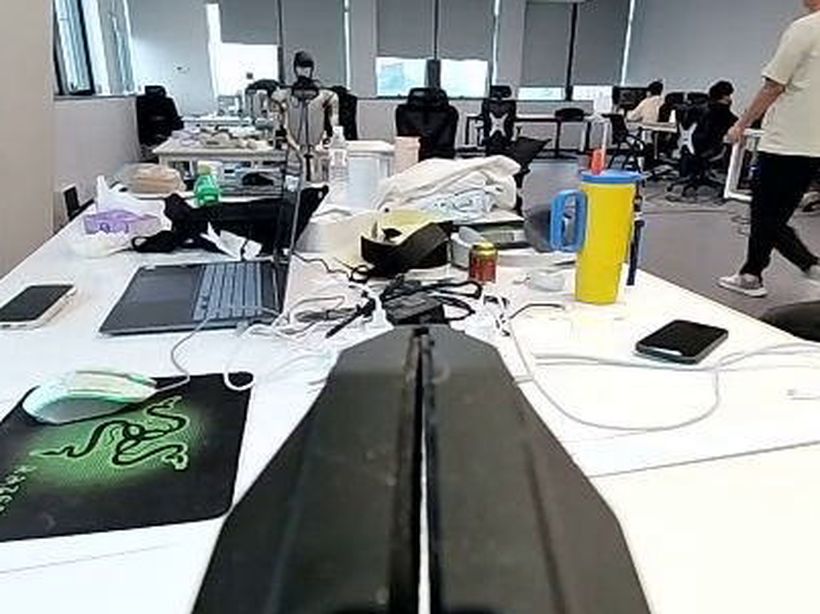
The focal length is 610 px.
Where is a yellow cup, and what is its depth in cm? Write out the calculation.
Location: (602, 200)
Endpoints: (581, 300), (598, 174)
Size in the image = sqrt((598 - 581)^2 + (300 - 174)^2) = 127 px
Actual size: about 20.1 cm
Depth = focal length * actual size / size in the image = 610 * 20.1 / 127 = 96.5 cm
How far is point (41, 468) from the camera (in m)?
0.56
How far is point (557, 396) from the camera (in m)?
0.69
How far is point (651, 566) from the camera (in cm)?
44.4
